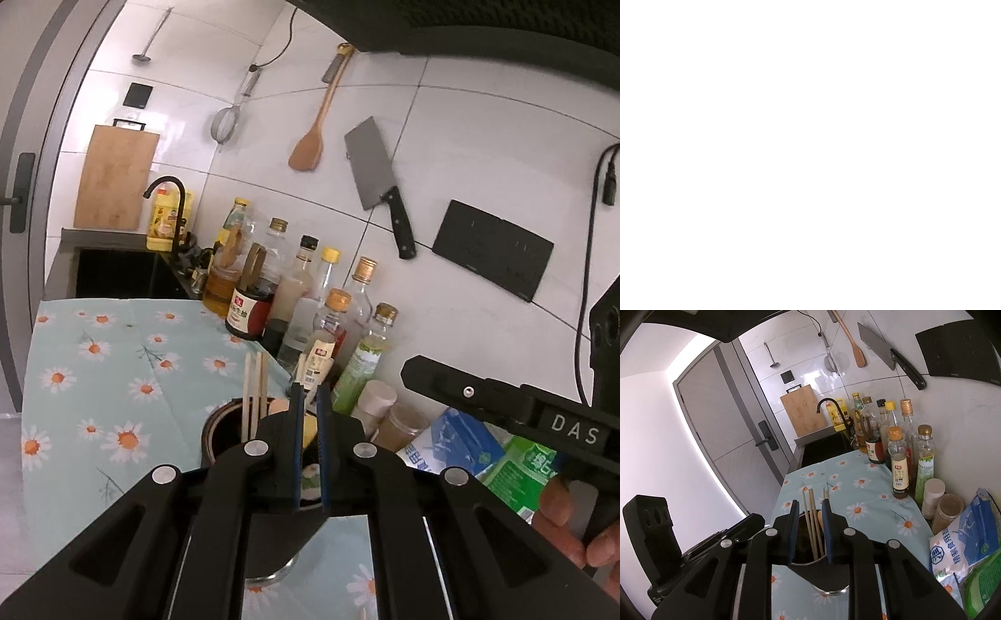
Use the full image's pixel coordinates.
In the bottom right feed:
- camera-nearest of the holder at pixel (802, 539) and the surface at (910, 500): holder at pixel (802, 539)
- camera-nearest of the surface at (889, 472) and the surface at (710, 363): surface at (889, 472)
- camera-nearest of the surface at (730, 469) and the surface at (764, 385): surface at (764, 385)
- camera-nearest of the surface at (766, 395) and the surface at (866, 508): surface at (866, 508)
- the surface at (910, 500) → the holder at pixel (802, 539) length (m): 0.310
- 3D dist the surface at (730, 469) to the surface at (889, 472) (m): 1.459
